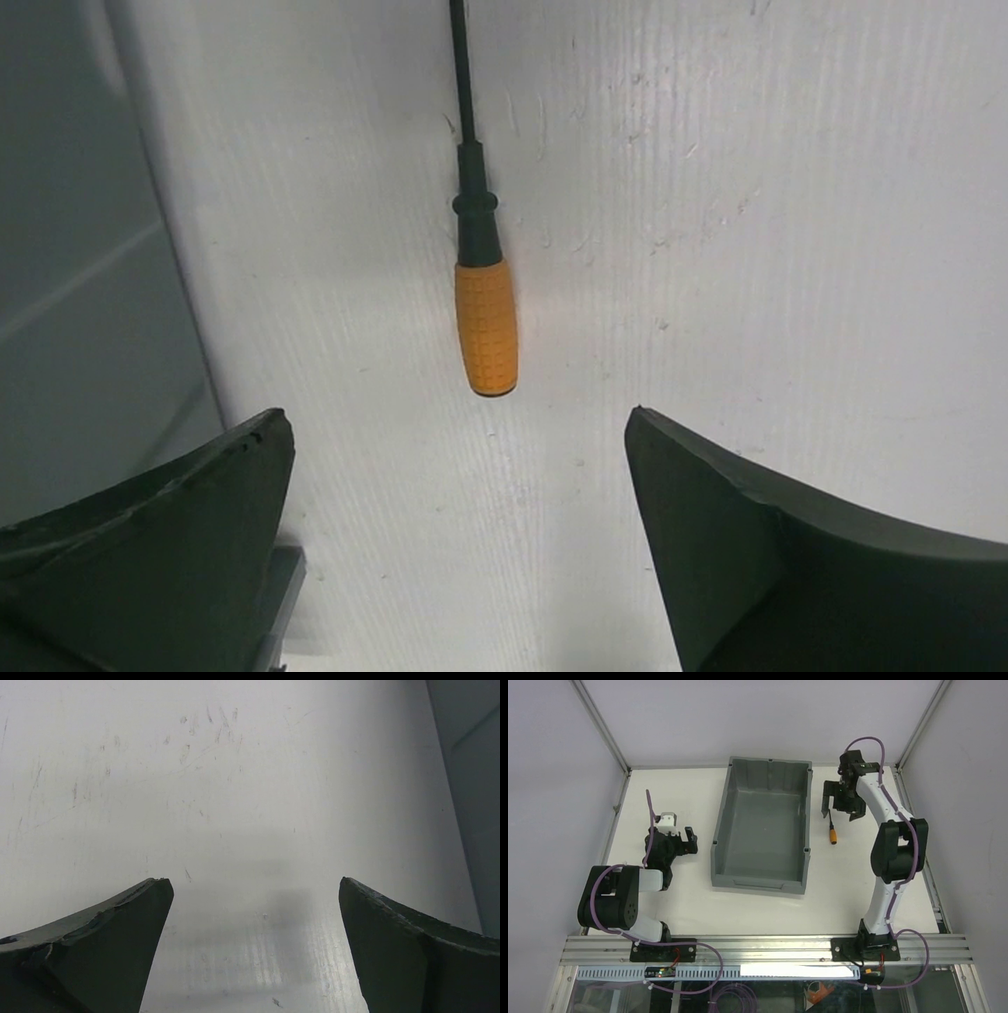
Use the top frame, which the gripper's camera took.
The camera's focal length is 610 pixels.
Tell me whether the jaws would still fall short of the screwdriver at (x=486, y=325) once pushed 0.1 meters along their axis. Write 1 for yes and 0 for no. 0
How far should the hand move laterally to line up with the screwdriver at (x=486, y=325)? 0.009 meters to the right
